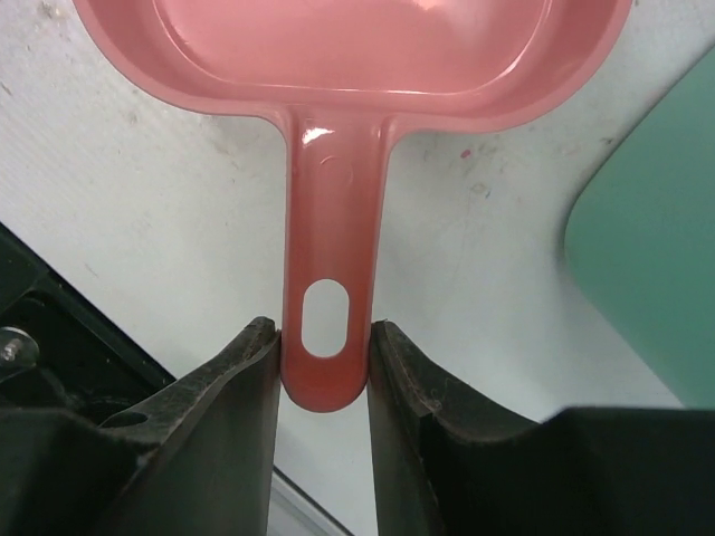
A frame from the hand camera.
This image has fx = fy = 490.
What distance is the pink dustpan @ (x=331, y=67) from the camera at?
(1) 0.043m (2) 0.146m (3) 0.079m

2

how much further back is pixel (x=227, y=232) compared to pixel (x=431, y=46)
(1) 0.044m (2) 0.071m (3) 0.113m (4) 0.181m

3

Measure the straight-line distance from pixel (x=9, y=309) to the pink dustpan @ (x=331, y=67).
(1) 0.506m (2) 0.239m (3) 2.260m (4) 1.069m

2

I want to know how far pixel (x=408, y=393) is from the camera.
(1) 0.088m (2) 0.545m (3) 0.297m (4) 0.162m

1

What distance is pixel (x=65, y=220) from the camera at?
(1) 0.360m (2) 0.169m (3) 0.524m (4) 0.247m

4

